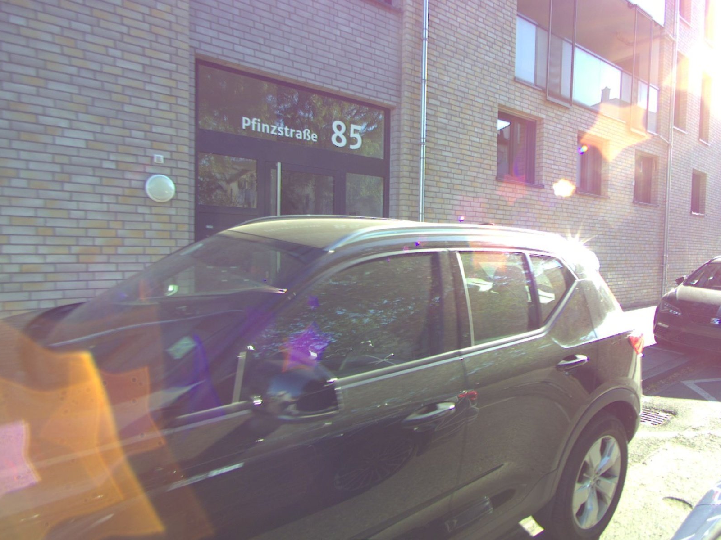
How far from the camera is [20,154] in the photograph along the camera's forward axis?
3.98 m

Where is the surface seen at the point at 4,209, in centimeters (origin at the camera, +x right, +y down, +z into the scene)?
(-311, -51, 394)

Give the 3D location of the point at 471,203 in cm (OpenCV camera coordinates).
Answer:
(185, -106, 740)

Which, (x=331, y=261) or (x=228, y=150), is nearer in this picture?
(x=331, y=261)

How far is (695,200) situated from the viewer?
552 inches

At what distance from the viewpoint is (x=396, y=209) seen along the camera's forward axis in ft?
21.6

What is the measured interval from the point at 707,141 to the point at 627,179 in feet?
18.4

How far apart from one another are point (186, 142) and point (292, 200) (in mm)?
4988

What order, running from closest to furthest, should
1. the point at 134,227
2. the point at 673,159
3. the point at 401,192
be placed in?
the point at 134,227
the point at 401,192
the point at 673,159

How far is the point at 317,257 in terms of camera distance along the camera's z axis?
160 centimetres

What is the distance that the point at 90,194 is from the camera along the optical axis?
4.31 meters

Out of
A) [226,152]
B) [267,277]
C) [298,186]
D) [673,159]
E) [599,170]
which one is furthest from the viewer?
[673,159]

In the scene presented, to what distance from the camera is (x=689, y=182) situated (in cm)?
1262

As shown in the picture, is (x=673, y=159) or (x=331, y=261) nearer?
(x=331, y=261)

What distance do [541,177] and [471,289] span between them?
6.86 m

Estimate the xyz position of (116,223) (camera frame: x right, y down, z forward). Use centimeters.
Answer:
(-241, -44, 444)

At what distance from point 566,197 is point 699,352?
12.0ft

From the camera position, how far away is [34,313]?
82.9 inches

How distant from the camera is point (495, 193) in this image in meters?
7.75

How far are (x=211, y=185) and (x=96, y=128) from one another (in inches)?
109

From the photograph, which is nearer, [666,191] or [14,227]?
[14,227]

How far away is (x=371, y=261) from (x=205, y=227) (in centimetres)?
383

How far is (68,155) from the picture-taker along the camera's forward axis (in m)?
4.18
